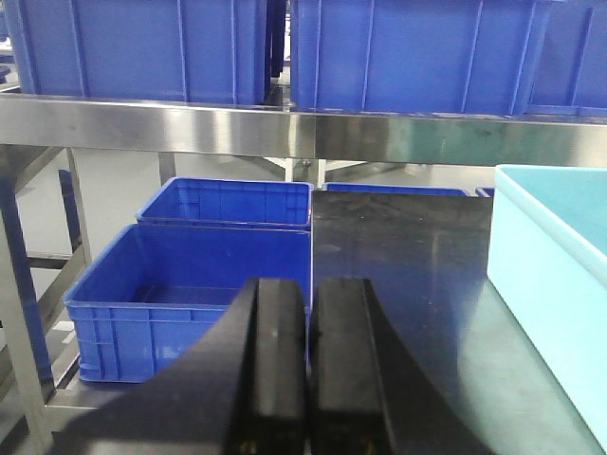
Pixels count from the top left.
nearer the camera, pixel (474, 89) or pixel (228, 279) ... Pixel (474, 89).
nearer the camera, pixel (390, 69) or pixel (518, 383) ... Pixel (518, 383).
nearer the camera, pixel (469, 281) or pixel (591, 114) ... Pixel (469, 281).
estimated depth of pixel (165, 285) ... 104.2 cm.
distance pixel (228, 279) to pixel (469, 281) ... 70.0 cm.
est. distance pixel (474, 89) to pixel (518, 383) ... 43.9 cm.
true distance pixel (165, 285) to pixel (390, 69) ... 68.8 cm.
